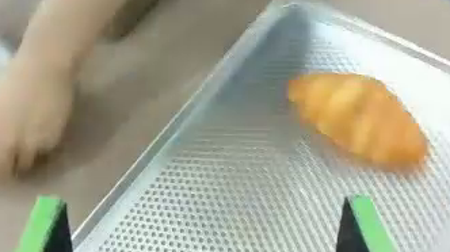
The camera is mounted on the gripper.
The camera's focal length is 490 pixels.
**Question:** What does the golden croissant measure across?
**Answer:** 6.6 cm.

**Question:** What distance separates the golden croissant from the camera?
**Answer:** 40.3 cm.

